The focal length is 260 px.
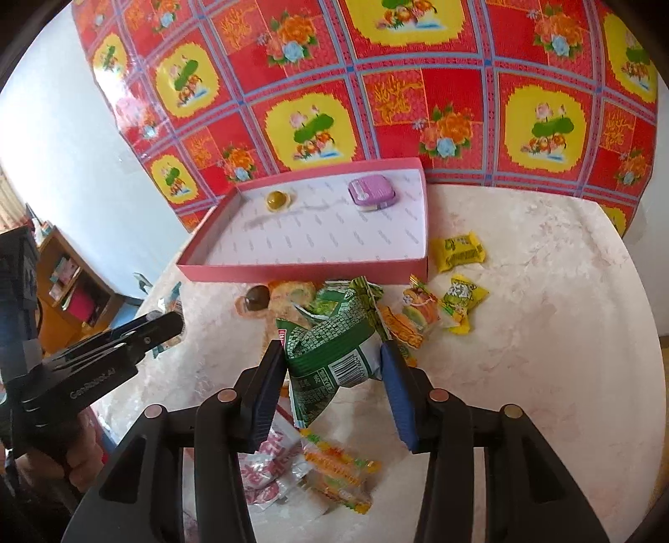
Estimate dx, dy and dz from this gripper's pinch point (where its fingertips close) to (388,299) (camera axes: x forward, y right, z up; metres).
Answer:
(0.073, 0.042, 0.021)

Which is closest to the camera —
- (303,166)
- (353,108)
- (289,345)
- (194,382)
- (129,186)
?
(289,345)

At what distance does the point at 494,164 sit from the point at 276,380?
319mm

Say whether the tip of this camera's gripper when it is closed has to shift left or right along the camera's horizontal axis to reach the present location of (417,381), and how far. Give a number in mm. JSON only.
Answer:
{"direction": "right", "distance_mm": 28}

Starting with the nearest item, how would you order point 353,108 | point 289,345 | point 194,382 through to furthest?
1. point 289,345
2. point 194,382
3. point 353,108

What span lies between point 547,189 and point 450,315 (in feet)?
0.834

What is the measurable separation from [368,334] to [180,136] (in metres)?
0.413

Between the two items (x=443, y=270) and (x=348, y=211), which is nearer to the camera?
(x=443, y=270)

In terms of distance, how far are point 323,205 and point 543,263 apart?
25.5 centimetres

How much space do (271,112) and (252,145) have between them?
0.205 feet

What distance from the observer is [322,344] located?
0.356ft

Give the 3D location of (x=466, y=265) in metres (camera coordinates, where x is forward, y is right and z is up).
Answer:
(0.202, 0.114, 0.013)

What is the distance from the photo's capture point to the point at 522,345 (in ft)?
0.473

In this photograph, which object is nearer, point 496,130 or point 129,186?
point 496,130

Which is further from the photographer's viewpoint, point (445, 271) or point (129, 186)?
point (129, 186)

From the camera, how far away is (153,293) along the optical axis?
30.2 centimetres

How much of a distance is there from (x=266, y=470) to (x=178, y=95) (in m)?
0.444

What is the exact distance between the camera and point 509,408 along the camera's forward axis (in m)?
0.061

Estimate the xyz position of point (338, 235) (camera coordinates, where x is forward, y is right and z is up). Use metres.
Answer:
(0.266, 0.004, 0.047)

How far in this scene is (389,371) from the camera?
9.7 cm

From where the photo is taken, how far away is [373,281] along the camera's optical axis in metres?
0.209

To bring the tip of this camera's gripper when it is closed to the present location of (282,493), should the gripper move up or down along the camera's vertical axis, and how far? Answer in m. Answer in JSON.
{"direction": "down", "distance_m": 0.090}

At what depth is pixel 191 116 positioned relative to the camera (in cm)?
27.7

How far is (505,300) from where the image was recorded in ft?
0.560

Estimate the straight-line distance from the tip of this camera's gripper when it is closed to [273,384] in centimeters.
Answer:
4.8

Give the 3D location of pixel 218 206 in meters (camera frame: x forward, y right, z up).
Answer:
(0.337, -0.171, 0.108)

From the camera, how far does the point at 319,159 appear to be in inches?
12.35
